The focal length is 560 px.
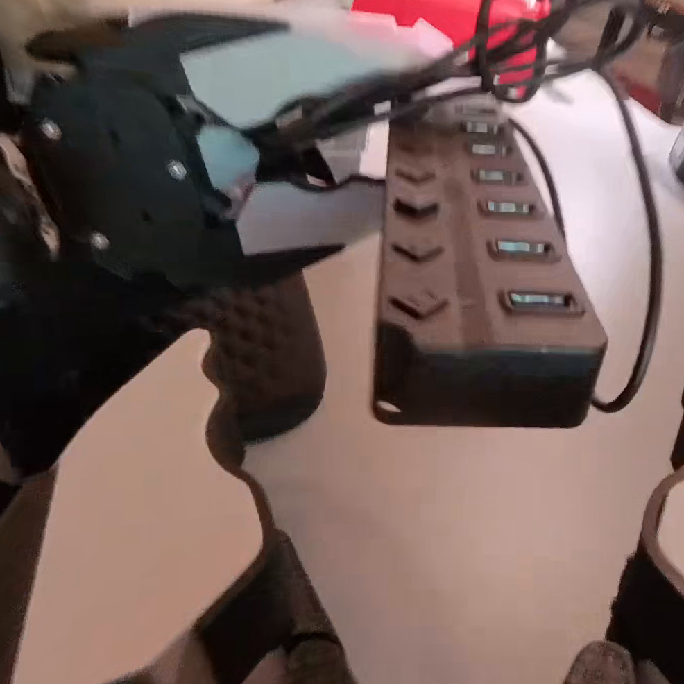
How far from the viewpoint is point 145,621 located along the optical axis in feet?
0.226

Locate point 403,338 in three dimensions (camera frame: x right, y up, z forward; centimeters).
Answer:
(1.3, 0.0, 10.4)

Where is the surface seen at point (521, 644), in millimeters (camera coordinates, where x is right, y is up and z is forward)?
(81, -135, 233)

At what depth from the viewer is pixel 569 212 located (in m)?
0.545

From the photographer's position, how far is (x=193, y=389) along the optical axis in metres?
0.108

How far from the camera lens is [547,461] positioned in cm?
30.9

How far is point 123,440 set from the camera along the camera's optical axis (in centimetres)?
9.8

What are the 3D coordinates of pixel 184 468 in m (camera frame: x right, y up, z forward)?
(-0.022, -0.019, 0.090)

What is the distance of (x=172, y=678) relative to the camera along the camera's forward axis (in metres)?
0.064

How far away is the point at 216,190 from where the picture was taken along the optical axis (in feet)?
0.781

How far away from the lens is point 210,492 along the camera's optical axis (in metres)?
0.085

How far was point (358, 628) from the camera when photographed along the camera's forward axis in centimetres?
24.1
